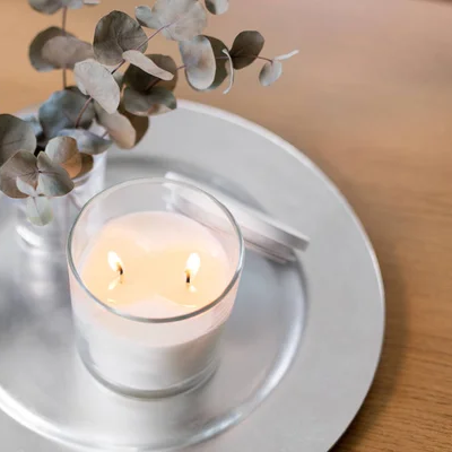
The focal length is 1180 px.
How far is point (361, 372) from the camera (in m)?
0.753
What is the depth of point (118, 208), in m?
0.764
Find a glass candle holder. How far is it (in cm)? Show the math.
Pixel: (151, 285)
Edge pixels: (142, 396), (161, 179)
Size in pixels = √((161 - 142)² + (396 - 179)²) = 218 px
Real size ≈ 13.7 cm
Depth = focal length × real size / size in pixels = 1180 × 13.7 / 218 = 74.2 cm
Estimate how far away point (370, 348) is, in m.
0.764
